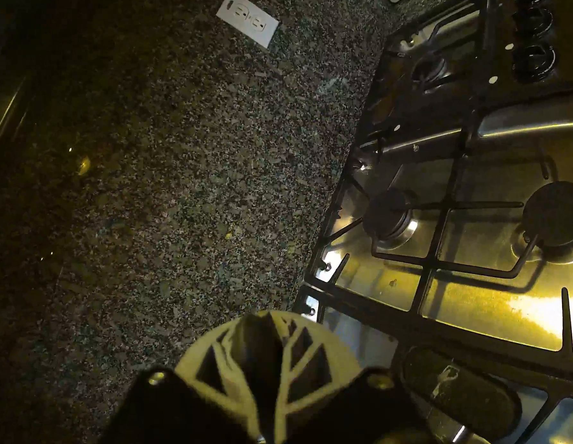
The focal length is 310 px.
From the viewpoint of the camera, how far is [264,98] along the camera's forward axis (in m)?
0.587

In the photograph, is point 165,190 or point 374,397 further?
point 165,190

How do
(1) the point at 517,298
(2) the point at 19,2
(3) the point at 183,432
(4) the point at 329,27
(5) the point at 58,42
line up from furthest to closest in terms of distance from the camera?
(4) the point at 329,27
(5) the point at 58,42
(2) the point at 19,2
(1) the point at 517,298
(3) the point at 183,432

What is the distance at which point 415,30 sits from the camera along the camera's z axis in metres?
0.584

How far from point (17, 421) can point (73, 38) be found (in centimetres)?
62.0

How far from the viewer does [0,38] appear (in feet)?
1.096

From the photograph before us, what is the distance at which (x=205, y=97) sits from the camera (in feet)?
1.747

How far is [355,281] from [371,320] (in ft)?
0.266

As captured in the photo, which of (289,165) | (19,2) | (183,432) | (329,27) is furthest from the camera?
(329,27)

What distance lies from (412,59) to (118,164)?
552 millimetres

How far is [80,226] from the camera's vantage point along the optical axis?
1.450ft

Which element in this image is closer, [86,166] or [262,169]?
[86,166]

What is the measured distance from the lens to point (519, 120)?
36.2 cm

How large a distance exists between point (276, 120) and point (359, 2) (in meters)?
0.387

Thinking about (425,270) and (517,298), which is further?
(425,270)

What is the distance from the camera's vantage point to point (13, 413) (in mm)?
383

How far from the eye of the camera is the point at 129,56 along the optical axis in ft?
1.538

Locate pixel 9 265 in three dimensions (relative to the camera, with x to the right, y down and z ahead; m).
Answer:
(-0.407, 0.062, 0.392)

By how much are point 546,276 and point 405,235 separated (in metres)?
0.180

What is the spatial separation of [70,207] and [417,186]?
51.4cm

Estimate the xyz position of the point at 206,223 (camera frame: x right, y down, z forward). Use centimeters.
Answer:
(-13.9, 0.2, 53.8)

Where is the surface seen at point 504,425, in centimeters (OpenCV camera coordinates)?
(12.5, 11.4, 15.2)

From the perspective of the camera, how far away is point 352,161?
587 millimetres
